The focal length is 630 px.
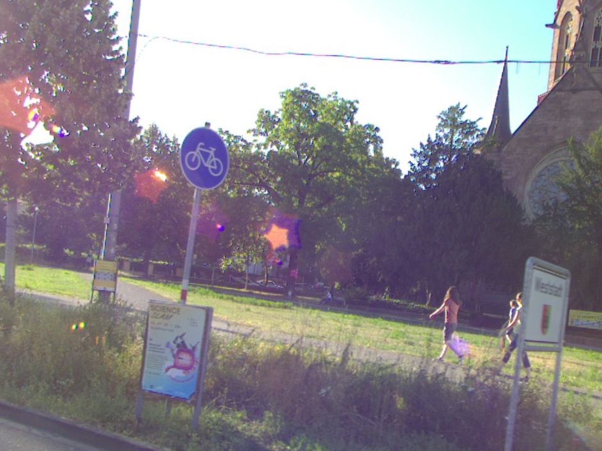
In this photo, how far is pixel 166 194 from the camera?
58497 millimetres

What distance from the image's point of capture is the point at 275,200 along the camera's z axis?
52.0 meters

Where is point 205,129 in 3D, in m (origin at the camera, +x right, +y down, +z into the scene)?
(-0.94, -0.90, 6.44)

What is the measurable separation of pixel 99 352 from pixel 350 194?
40567 millimetres

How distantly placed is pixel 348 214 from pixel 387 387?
143 feet

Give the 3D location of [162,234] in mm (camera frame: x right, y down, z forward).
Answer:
(-12081, 834, 56176)

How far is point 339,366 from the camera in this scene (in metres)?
8.06

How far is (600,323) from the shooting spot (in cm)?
3731

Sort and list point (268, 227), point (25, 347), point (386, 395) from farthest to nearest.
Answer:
point (268, 227) → point (25, 347) → point (386, 395)

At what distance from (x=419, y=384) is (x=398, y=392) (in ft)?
0.81

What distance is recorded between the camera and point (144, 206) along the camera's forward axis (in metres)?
56.8

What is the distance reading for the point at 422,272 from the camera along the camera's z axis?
4436 centimetres

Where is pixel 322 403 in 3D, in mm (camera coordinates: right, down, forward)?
(231, 1824, 6554)

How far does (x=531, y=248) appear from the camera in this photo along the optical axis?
1631 inches

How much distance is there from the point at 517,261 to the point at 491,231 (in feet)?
13.5

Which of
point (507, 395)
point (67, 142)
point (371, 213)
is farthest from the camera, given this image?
point (371, 213)

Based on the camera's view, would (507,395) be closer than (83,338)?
Yes

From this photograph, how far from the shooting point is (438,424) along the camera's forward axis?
641 centimetres

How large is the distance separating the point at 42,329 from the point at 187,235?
168 feet

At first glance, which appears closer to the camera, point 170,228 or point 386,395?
point 386,395

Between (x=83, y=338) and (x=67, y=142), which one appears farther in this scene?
(x=67, y=142)

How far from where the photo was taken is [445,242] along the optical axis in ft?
134

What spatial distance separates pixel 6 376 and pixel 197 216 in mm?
54160
